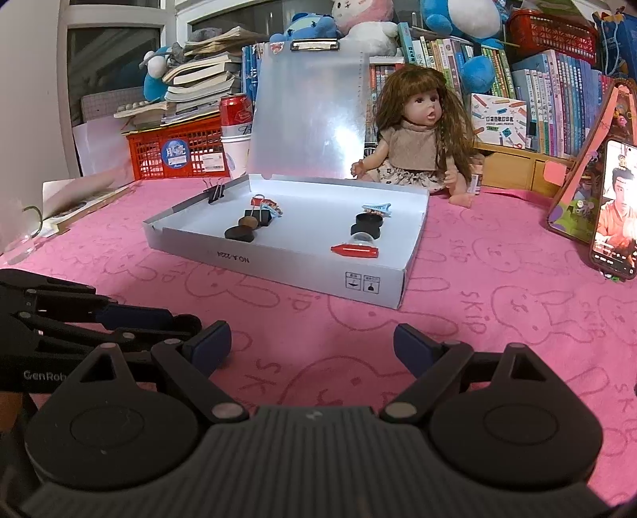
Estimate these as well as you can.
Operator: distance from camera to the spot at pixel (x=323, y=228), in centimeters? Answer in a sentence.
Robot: Its depth is about 35.3 centimetres.
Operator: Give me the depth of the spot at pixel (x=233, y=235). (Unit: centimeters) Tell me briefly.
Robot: 32.4 centimetres.
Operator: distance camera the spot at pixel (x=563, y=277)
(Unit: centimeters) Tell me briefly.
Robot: Somewhere near 23.7 centimetres.
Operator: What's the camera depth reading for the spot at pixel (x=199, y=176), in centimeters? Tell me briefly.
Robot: Approximately 68.0 centimetres.
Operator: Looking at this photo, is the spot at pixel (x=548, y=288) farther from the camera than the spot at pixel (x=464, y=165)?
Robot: no
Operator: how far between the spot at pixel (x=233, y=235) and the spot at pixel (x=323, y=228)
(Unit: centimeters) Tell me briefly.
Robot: Roughly 10.6 centimetres in a straight line.
